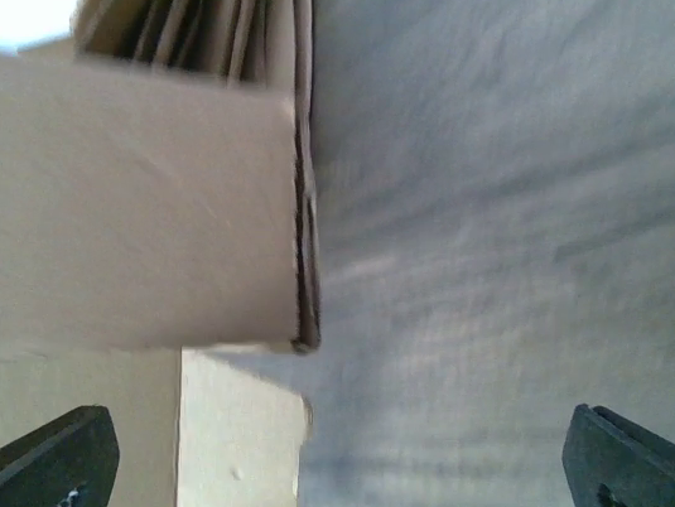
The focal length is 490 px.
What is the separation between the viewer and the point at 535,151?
6.57 inches

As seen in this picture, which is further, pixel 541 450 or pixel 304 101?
pixel 304 101

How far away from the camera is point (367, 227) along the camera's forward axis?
22.8cm

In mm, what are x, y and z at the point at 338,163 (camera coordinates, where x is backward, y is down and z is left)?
(-259, -47, -1)

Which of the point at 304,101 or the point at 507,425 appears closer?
the point at 507,425

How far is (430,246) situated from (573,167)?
60 mm

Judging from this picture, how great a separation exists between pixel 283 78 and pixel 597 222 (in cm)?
22.5

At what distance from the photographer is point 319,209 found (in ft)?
0.865

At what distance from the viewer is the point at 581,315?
0.142 metres

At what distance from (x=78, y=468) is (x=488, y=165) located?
15.6 centimetres

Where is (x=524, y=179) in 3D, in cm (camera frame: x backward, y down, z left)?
(-16.8, -2.5, -6.4)

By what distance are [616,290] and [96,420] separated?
133mm

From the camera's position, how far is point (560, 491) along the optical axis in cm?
13.5

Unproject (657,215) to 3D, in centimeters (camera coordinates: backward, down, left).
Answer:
(-13.2, -1.0, -8.6)

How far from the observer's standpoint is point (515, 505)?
0.144 meters

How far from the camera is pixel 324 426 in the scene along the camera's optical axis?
21.8cm

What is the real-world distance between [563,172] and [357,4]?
0.598 feet

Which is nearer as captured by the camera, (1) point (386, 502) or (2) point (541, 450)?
(2) point (541, 450)

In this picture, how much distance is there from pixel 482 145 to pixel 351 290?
0.086 meters

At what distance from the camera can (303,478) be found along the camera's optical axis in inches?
8.71

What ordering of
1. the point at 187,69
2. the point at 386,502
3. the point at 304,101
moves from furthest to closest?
the point at 187,69, the point at 304,101, the point at 386,502

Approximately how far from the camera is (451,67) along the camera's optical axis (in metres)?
0.209

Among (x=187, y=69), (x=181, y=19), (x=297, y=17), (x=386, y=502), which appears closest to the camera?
(x=386, y=502)
